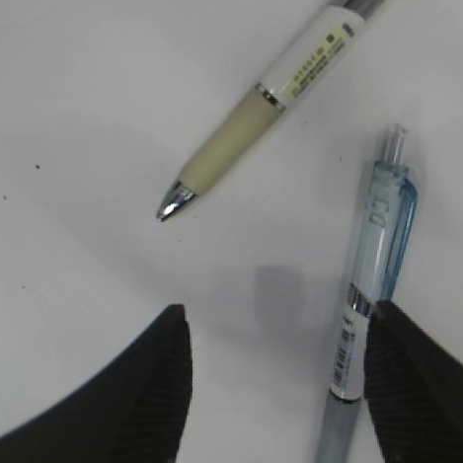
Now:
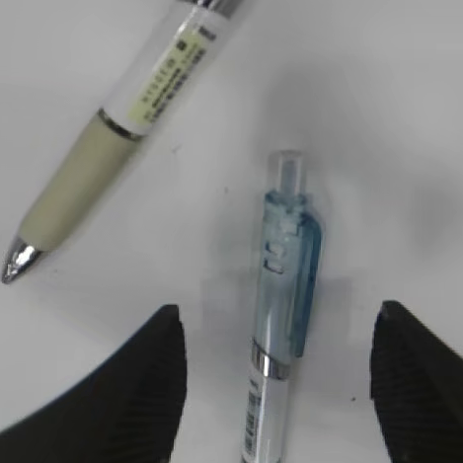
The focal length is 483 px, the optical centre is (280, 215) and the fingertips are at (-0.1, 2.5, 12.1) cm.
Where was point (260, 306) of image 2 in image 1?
[360, 254]
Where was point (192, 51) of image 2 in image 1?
[336, 43]
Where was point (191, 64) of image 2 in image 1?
[333, 53]
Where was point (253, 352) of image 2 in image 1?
[349, 295]
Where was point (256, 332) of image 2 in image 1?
[354, 276]
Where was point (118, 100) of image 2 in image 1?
[273, 77]
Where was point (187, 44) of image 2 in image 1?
[334, 38]
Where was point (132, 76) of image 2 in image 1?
[285, 59]
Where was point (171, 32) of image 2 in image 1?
[323, 27]
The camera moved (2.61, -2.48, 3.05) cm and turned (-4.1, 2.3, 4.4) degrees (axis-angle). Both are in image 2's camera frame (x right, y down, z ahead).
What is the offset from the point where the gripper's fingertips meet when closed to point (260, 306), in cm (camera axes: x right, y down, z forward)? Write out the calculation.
In image 1: (360, 254)
Lens distortion: small
Corrected for the turn = (360, 254) rotated by (4.1, -2.3, -4.4) degrees = (341, 214)
Parallax in y = 214 - 306 = -92 px
Pixels from centre = 214 - 215 = -1 px
Depth = (focal length × move down - pixels from centre × move ahead) / parallax = (483 × (-2.48) - (-1) × 3.05) / (-92) = (-1197.84 - (-3.05)) / (-92) = -1194.79 / (-92) = 13.0 cm
Right of the camera = (x - centre x) × depth / focal length = (260 - 280) × 13.0 / 483 = -0.5 cm
Down from the camera = (y - centre y) × depth / focal length = (306 - 215) × 13.0 / 483 = 2.4 cm
From the fingertips = (right, down, depth) - fingertips = (-0.5, 2.4, 13.0) - (-0.1, 2.5, 12.1) = (-0.4, -0.1, 0.9) cm
Between the fingers? maybe
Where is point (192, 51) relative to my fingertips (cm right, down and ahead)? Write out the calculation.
In image 1: (336, 43)
Lens distortion: small
Corrected for the turn = (336, 43) rotated by (4.1, -2.3, -4.4) degrees = (303, 0)
Parallax in x = 303 - 192 = 111 px
Pixels from centre = 303 - 280 = 23 px
Depth = (focal length × move right - pixels from centre × move ahead) / parallax = (483 × 2.61 - 23 × 3.05) / 111 = (1260.63 - 70.15) / 111 = 1190.48 / 111 = 10.7 cm
Right of the camera = (x - centre x) × depth / focal length = (192 - 280) × 10.7 / 483 = -1.9 cm
Down from the camera = (y - centre y) × depth / focal length = (51 - 215) × 10.7 / 483 = -3.6 cm
From the fingertips = (right, down, depth) - fingertips = (-1.9, -3.6, 10.7) - (-0.1, 2.5, 12.1) = (-1.8, -6.1, -1.4) cm
Between the fingers? no
